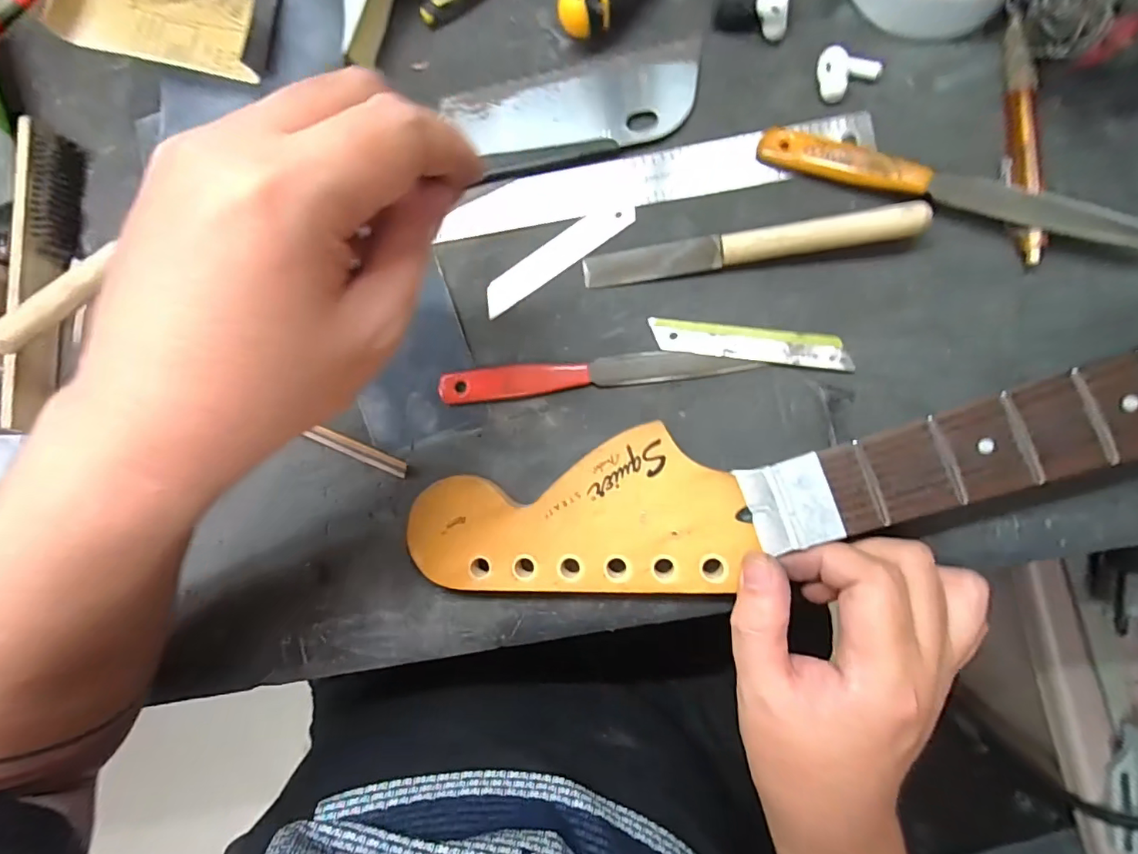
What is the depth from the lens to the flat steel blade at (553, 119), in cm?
28.8
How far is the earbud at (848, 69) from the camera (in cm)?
26.8
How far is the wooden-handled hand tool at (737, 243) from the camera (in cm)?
26.3
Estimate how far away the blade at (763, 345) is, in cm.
26.6
